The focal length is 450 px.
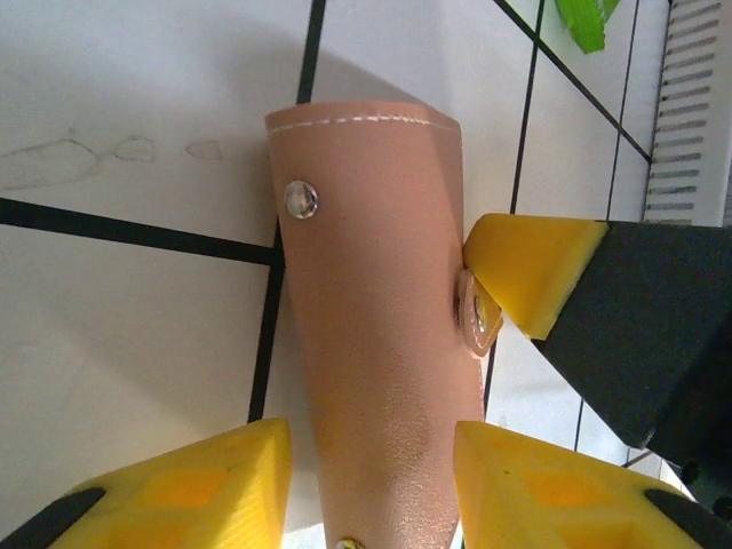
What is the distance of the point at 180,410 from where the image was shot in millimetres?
91

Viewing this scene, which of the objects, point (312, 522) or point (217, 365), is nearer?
point (217, 365)

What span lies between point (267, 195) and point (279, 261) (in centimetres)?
1.5

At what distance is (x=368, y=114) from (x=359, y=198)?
0.049 ft

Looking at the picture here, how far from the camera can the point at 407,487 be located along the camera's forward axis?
95 mm

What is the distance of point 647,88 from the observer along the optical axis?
0.266 metres

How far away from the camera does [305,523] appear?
0.115 metres

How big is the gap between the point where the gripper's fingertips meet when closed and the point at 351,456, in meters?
0.006

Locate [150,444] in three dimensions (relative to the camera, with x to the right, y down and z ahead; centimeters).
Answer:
(-4.1, 3.2, 8.7)

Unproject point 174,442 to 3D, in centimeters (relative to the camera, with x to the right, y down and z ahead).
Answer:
(-3.8, 3.3, 9.0)

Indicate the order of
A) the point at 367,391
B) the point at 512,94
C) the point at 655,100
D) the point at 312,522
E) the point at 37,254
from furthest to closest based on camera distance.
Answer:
the point at 655,100
the point at 512,94
the point at 312,522
the point at 367,391
the point at 37,254

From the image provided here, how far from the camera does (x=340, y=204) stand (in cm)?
8.2

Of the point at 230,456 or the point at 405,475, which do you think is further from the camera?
the point at 405,475

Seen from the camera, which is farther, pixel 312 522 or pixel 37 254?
pixel 312 522

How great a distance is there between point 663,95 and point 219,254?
30.2 centimetres

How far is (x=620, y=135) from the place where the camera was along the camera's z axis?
0.798ft

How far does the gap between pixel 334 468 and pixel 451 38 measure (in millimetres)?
126

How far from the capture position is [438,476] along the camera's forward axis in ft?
0.323

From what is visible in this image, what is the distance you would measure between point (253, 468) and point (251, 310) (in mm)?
38

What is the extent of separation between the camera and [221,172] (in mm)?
92

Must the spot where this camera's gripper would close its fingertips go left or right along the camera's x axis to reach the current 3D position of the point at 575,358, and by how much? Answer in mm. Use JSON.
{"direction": "right", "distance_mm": 50}

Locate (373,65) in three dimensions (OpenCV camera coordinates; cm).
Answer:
(0.2, -5.5, 11.7)

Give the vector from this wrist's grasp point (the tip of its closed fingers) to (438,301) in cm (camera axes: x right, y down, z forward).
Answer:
(1.5, -2.9, 0.4)

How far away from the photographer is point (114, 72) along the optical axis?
7.7 centimetres

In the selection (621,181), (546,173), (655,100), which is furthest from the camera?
(655,100)

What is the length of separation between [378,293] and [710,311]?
0.073 metres

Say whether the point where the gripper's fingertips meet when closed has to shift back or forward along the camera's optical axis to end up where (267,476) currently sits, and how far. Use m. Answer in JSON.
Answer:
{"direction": "back", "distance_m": 0.020}
